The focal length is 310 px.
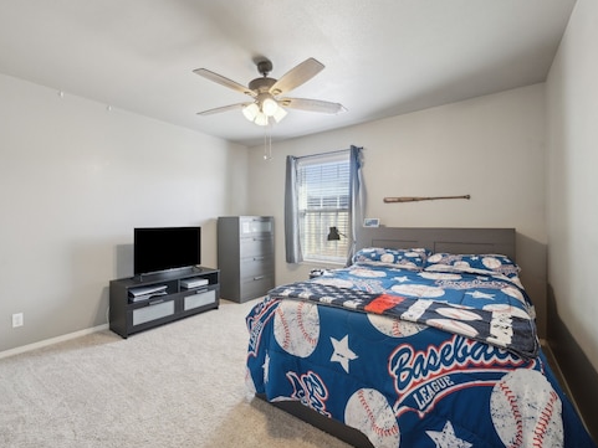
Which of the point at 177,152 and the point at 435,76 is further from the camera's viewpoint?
the point at 177,152

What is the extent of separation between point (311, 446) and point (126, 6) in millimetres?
2843

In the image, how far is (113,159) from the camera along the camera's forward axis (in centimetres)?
332

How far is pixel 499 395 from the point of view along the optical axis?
1366 millimetres

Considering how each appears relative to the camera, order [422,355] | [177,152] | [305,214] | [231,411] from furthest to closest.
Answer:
[305,214]
[177,152]
[231,411]
[422,355]

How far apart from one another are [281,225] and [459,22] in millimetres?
3452

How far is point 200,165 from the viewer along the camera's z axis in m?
4.43

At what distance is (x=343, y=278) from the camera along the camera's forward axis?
2.80 m

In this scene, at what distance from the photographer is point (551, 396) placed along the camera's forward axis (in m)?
1.30

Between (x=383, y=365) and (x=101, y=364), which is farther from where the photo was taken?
(x=101, y=364)

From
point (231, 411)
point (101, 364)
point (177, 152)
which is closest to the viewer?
point (231, 411)

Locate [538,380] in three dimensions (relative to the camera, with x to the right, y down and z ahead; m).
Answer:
(0.93, 0.62, 1.34)

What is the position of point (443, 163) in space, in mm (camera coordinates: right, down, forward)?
(1631, -710, 3784)

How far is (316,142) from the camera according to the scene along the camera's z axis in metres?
4.68

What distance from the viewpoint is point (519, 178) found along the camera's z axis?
11.2 ft

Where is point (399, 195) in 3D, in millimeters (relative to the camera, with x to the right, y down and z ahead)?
(1224, -363, 4039)

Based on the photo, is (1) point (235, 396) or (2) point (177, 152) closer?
(1) point (235, 396)

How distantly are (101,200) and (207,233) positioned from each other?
64.1 inches

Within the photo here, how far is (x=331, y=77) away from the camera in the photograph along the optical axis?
9.49 ft

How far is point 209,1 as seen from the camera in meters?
1.80

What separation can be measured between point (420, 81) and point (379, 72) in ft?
1.60

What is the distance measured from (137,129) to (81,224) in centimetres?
133

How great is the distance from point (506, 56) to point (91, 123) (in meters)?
3.99
